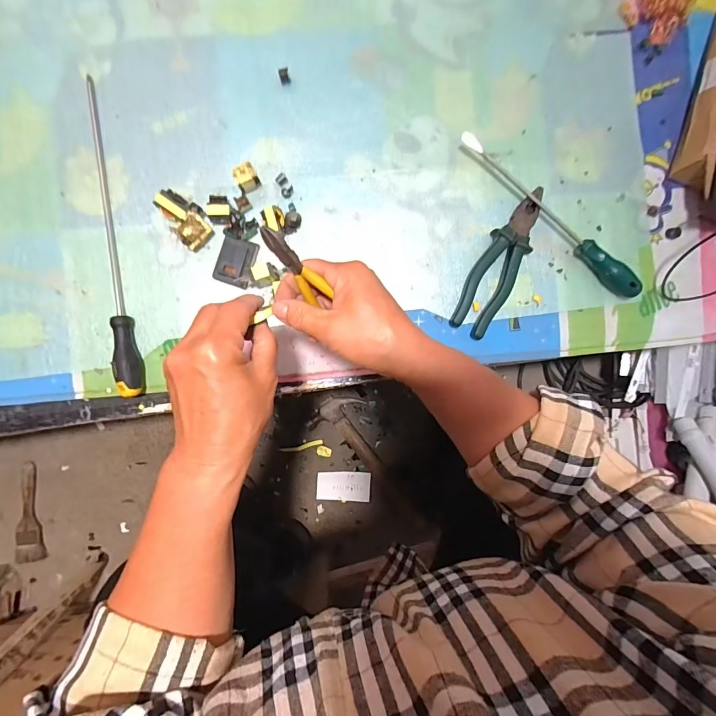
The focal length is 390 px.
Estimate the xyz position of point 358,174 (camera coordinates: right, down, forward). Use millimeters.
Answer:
(1, -229, 481)

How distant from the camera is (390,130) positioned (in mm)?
484

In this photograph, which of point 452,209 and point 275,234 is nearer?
point 275,234

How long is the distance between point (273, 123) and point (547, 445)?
0.478 m

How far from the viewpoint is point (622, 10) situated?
1.620ft

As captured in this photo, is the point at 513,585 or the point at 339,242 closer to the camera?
the point at 513,585

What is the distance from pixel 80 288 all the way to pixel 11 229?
11.1 centimetres

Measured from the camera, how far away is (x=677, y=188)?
0.510 meters

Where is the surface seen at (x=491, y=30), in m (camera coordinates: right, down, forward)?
(0.170, -0.418, 0.492)

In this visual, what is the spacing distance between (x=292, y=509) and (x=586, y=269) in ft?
2.157

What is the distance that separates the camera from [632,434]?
781 mm

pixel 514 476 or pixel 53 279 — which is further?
pixel 53 279

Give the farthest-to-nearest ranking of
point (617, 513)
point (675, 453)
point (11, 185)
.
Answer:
point (675, 453)
point (11, 185)
point (617, 513)

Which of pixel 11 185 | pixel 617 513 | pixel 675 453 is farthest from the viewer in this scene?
pixel 675 453

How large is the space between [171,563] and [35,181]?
0.497 m

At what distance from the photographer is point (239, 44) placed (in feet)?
1.572

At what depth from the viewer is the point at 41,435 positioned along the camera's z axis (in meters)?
0.762

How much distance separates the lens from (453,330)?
1.598ft

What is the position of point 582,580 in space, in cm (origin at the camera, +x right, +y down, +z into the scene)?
(15.2, 15.0, 26.0)

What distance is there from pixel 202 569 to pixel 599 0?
30.17 inches

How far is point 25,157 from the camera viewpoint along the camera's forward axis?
47.4 cm

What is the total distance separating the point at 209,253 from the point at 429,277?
278mm

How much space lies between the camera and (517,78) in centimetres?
49.3
